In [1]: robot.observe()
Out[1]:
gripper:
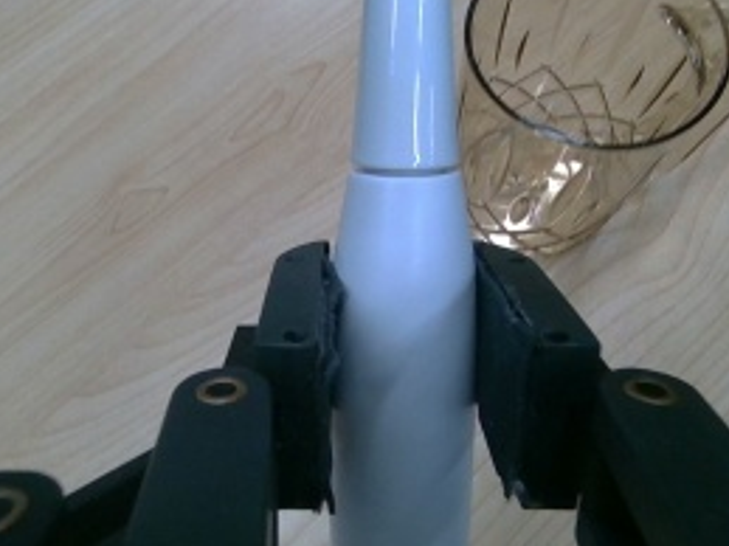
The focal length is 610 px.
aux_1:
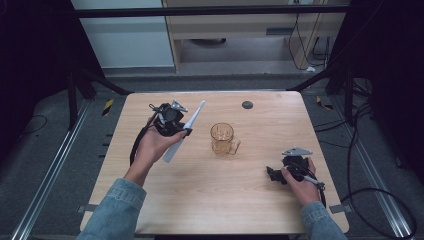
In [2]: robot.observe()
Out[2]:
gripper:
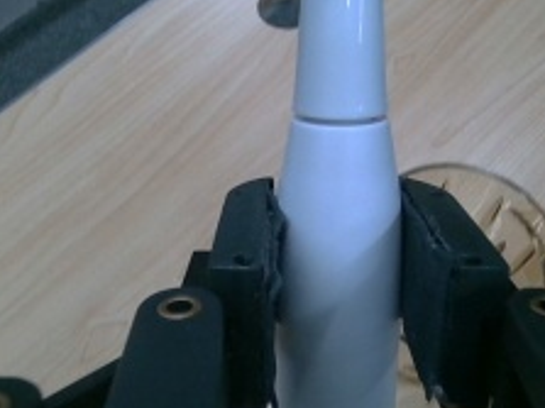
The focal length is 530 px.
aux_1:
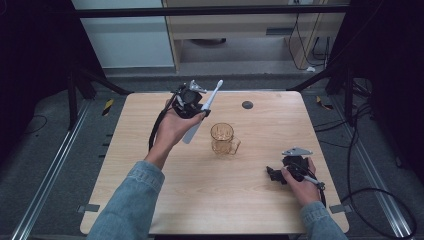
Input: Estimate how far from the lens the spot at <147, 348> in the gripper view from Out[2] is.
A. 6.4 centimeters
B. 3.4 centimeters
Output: A. 6.4 centimeters
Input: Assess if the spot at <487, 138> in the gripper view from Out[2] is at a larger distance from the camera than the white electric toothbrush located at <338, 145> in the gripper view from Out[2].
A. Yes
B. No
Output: A. Yes
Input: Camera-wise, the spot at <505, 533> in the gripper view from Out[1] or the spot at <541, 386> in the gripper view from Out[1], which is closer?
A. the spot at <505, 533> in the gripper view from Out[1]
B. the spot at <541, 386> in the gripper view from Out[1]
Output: B. the spot at <541, 386> in the gripper view from Out[1]
